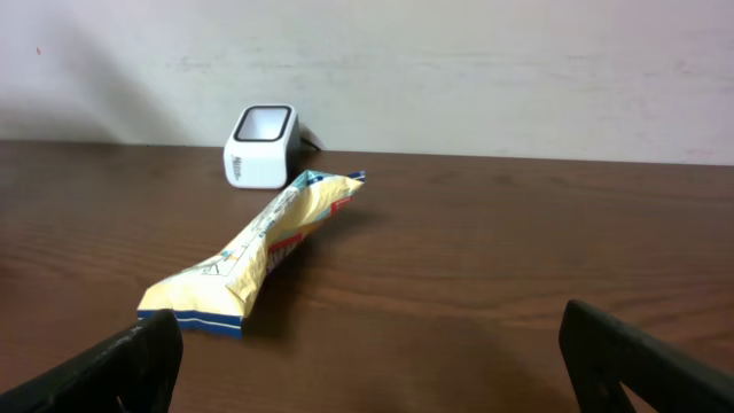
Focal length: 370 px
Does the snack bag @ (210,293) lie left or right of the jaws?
Left.

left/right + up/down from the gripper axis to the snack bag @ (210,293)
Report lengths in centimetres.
11.2cm to the left, 9.9cm down.

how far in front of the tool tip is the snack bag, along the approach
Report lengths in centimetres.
Approximately 14.6cm.

